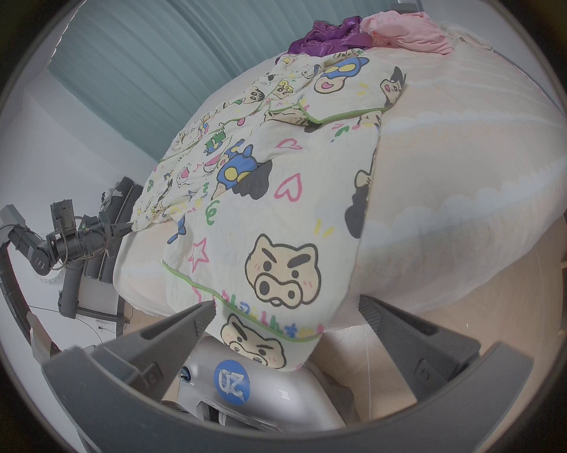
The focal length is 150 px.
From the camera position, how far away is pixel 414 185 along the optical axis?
0.225 ft

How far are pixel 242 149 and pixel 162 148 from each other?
233.4cm

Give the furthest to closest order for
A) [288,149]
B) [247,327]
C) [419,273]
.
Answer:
[288,149]
[247,327]
[419,273]

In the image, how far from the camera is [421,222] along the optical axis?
0.063 metres

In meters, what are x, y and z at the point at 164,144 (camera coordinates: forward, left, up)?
(1.521, 1.530, 1.057)

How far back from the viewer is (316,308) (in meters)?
0.075

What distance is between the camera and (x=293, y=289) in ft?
0.261

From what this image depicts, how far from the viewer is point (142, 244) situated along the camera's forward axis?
0.654 ft

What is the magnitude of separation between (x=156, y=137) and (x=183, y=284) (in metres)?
2.303

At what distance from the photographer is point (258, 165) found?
11.0 cm

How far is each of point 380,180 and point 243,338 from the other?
0.131m

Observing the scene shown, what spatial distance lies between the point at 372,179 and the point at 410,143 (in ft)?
0.150

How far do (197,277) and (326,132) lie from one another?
14.4cm

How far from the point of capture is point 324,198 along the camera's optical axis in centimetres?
8.4

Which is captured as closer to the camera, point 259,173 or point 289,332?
point 289,332

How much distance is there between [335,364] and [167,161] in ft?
2.256

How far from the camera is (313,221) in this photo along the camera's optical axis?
0.082m

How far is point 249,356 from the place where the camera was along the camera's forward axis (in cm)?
8.6

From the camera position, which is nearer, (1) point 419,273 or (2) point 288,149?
(1) point 419,273

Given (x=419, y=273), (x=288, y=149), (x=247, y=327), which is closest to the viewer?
(x=419, y=273)

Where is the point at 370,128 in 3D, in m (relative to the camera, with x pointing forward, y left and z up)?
(0.084, -0.059, 0.066)

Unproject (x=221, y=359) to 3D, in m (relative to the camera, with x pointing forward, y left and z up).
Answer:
(0.247, 0.132, -0.283)

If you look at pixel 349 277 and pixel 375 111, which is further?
pixel 375 111
